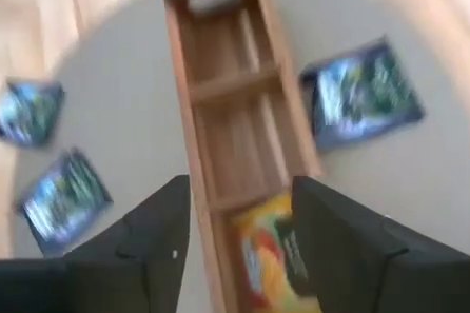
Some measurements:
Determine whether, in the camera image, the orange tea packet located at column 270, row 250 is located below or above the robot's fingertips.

below

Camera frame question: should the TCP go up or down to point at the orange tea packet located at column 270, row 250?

down

